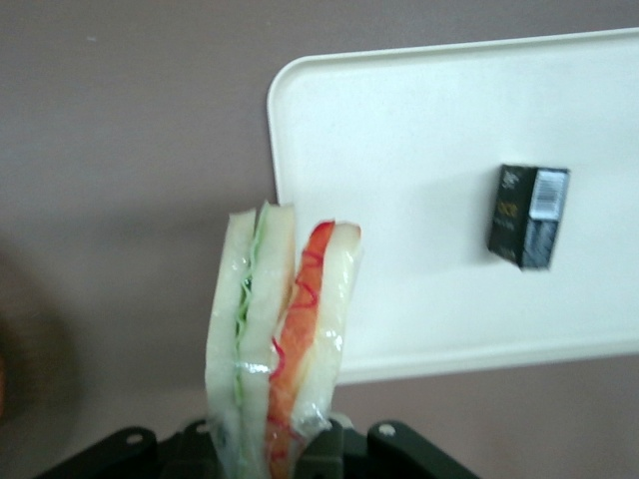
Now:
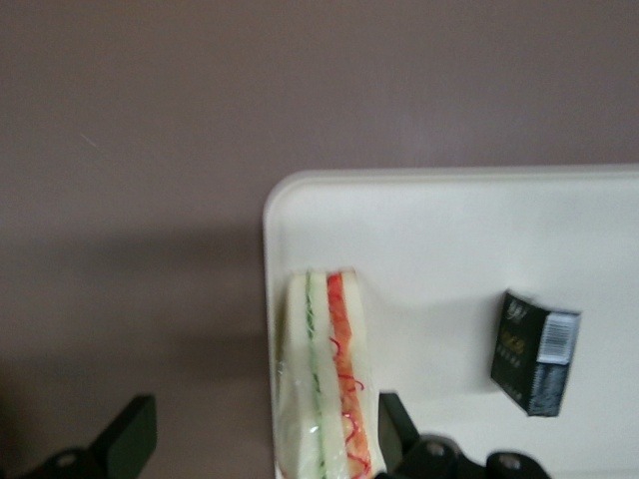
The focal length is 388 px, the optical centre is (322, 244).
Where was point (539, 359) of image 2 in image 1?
[531, 215]
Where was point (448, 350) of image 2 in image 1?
[448, 226]
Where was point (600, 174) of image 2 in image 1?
[598, 37]
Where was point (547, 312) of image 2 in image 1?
[537, 170]
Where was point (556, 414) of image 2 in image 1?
[548, 268]
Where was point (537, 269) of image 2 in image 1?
[532, 142]
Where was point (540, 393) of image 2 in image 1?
[533, 247]
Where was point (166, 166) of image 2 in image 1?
[165, 58]
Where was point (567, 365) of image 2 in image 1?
[558, 221]
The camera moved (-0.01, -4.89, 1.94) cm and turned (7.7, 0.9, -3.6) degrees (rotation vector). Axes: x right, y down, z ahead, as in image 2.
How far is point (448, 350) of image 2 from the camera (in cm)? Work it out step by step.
In image 1: (448, 226)
Lens distortion: small
With the camera's turn undone = (448, 226) rotated by (-7.7, -0.9, 3.6) degrees = (441, 286)
Disparity in y = 286 - 350 = -64 px
Pixels from centre = 286 - 244 = 42 px
Depth = (focal length * move down - pixels from centre * move ahead) / disparity = (388 * (-4.89) - 42 * 1.94) / (-64) = (-1897.32 - 81.48) / (-64) = -1978.8 / (-64) = 30.9 cm
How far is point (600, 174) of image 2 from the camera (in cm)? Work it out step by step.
In image 1: (598, 37)
Lens distortion: small
With the camera's turn undone = (598, 37) rotated by (-7.7, -0.9, 3.6) degrees = (584, 118)
Disparity in y = 118 - 174 = -56 px
Pixels from centre = 118 - 244 = -126 px
Depth = (focal length * move down - pixels from centre * move ahead) / disparity = (388 * (-4.89) - (-126) * 1.94) / (-56) = (-1897.32 - (-244.44)) / (-56) = -1652.88 / (-56) = 29.5 cm
